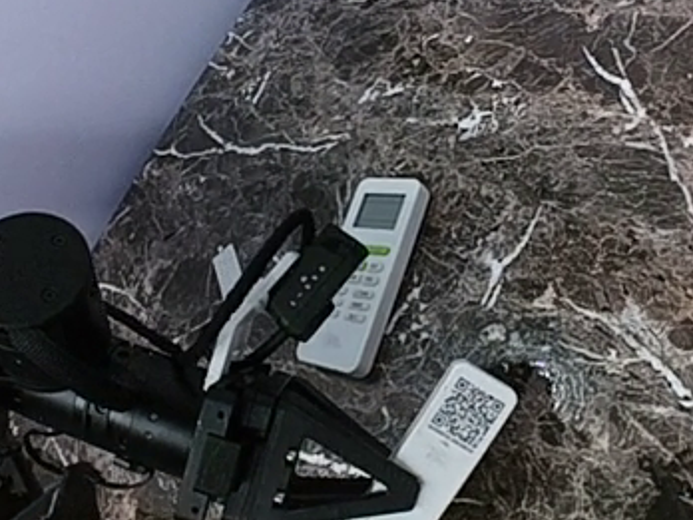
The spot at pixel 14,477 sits 62 centimeters from the camera.
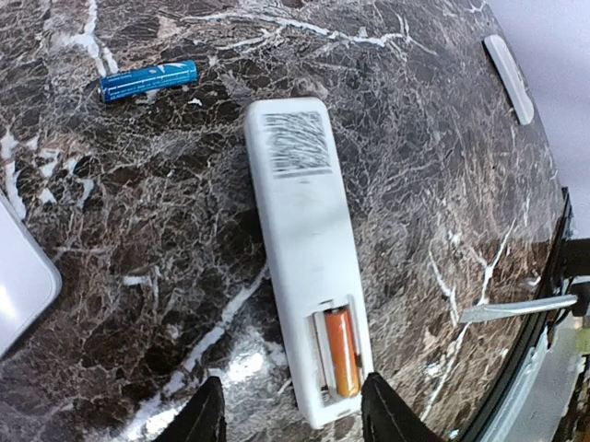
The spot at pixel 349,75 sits 18 centimeters from the camera.
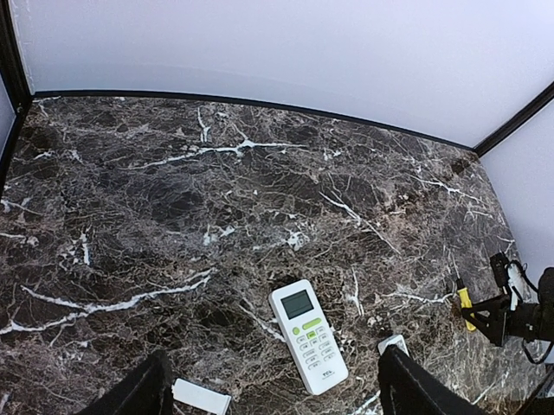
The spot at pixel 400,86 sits 53 centimeters from the camera.
